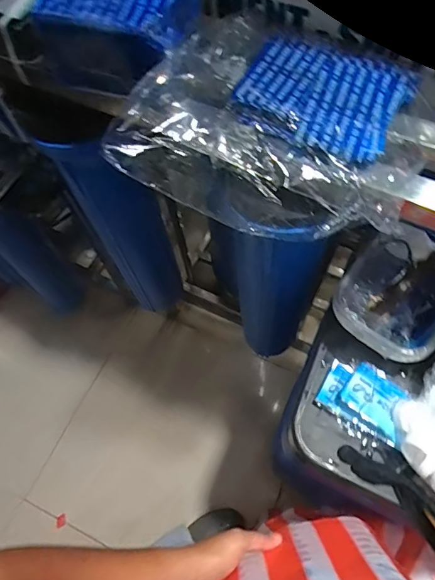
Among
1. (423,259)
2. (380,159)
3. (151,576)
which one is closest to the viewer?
(380,159)

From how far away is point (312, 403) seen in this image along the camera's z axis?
19.91 inches

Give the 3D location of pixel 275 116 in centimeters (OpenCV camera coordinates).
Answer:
(4.4, -13.3, 34.0)

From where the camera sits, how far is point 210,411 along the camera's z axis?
1294 millimetres

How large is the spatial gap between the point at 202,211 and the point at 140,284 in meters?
0.537

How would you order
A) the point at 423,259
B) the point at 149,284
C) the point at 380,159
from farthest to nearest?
the point at 149,284 > the point at 423,259 > the point at 380,159

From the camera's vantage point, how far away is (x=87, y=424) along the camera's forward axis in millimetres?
1304

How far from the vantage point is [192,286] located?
4.530 feet

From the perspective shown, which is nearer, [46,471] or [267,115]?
[267,115]

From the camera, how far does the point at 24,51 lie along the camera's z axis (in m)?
0.391

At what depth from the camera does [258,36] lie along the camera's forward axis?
375 mm

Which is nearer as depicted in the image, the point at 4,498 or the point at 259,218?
the point at 259,218

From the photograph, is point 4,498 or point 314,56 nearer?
point 314,56

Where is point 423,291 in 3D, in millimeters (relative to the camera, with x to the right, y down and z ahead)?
(229, 2, 496)

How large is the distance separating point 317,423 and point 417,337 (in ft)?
0.467

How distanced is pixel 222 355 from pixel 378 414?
0.927 metres

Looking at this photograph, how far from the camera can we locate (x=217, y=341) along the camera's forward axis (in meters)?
1.387

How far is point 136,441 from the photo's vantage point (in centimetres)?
129.5

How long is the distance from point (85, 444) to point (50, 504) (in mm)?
163

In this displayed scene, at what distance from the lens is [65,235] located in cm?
140.8

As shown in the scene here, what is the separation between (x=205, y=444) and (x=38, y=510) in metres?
0.458

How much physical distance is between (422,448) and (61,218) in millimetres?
1162

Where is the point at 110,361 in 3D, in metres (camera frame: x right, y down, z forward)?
(-0.308, 0.205, 1.342)
